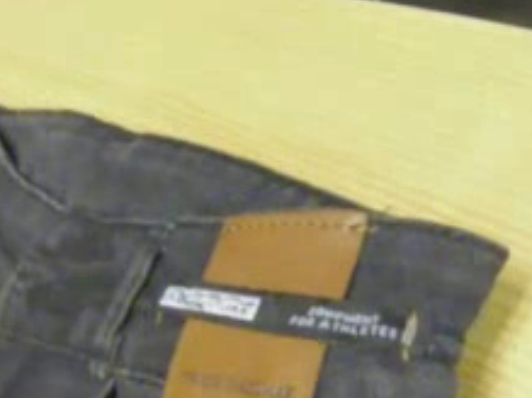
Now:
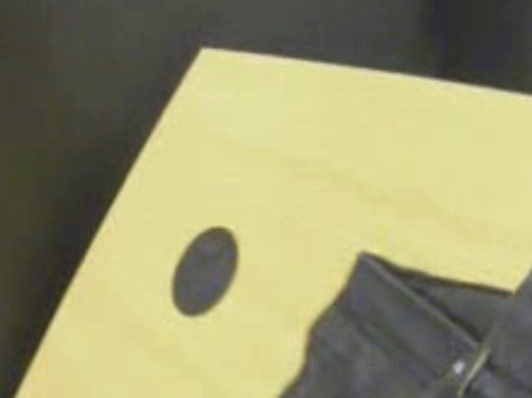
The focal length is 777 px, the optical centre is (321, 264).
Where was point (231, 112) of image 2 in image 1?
out of view
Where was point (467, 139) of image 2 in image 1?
[64, 9]
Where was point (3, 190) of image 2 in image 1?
out of view
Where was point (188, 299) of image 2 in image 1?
out of view
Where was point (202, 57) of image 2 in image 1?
out of view
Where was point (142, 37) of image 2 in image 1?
out of view
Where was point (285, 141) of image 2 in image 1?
out of view
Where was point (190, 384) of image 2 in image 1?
out of view
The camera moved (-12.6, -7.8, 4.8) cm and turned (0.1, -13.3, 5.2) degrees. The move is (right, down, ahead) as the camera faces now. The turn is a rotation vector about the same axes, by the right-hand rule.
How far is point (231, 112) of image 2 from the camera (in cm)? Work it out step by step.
In image 1: out of view, so can't triangulate
Depth ≈ 49.8 cm
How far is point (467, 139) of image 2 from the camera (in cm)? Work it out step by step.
In image 1: (64, 9)
Lens distortion: too large to triangulate
Depth ≈ 34.8 cm
